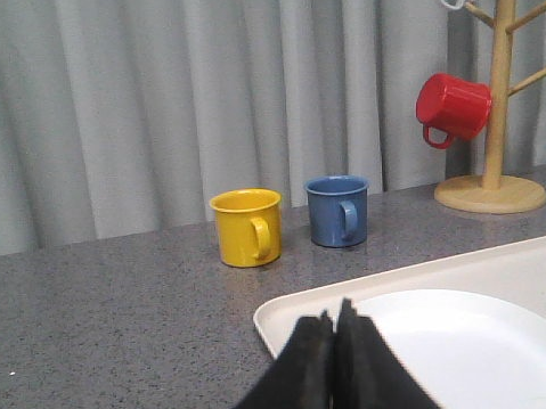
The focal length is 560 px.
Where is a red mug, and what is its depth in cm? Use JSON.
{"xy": [454, 105], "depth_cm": 68.9}
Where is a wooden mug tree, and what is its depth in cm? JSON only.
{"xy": [497, 194], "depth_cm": 77.1}
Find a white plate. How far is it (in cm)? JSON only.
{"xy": [502, 370], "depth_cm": 40.1}
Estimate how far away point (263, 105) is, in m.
0.76
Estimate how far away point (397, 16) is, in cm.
77.8
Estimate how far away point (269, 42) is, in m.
0.73
